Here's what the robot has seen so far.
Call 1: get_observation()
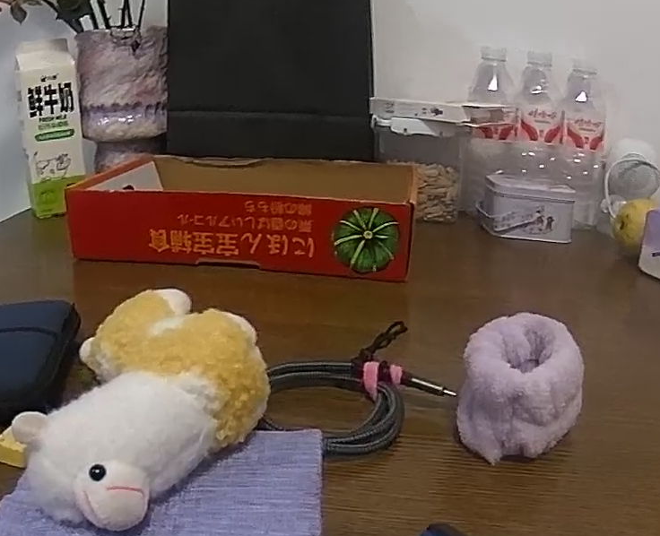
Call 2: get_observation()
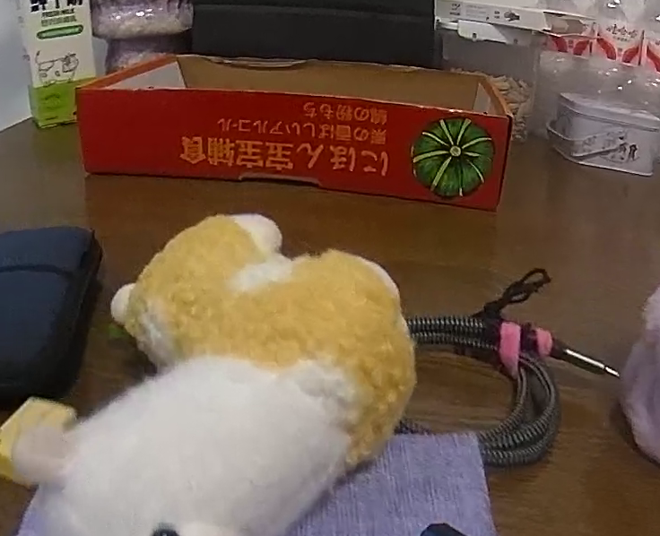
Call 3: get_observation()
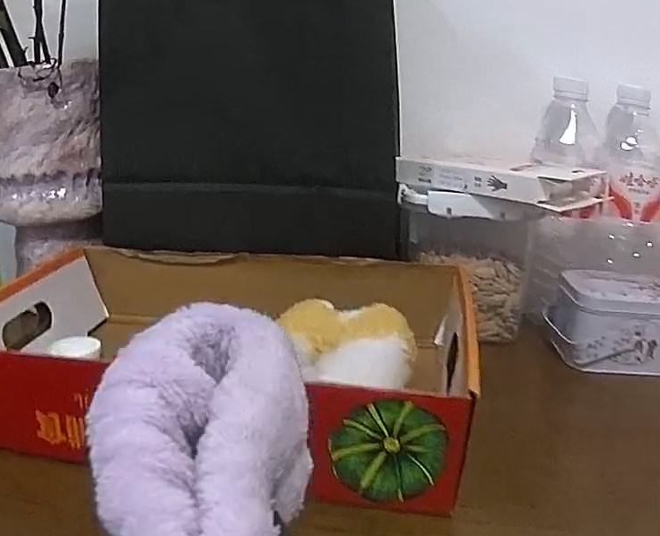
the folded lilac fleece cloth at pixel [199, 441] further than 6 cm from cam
Yes.
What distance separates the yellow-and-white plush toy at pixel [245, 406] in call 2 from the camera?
15.5 cm, roughly.
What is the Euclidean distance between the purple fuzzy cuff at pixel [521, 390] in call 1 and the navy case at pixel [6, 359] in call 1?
Close to 28.5 cm.
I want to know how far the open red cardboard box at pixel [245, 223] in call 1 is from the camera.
Its depth is about 59.1 cm.
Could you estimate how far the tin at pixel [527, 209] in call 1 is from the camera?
The tin at pixel [527, 209] in call 1 sits about 76.6 cm away.
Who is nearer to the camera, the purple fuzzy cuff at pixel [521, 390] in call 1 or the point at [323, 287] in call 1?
The purple fuzzy cuff at pixel [521, 390] in call 1 is closest.
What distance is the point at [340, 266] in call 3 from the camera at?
Depth: 53.1 cm.
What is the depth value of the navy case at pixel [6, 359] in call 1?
35.3 cm.
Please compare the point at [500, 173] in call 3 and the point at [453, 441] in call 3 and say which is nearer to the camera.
Going with the point at [453, 441] in call 3.
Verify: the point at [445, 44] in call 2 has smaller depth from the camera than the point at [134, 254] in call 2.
No.
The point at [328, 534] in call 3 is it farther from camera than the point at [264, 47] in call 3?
No.
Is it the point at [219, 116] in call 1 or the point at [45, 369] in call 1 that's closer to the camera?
I'd say the point at [45, 369] in call 1.
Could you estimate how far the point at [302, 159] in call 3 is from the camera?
The depth is 52.6 cm.
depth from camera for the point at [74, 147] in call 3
Close to 55.3 cm.
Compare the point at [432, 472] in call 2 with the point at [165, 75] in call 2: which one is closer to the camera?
I'd say the point at [432, 472] in call 2.
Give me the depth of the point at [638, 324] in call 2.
I'd estimate 34.4 cm.
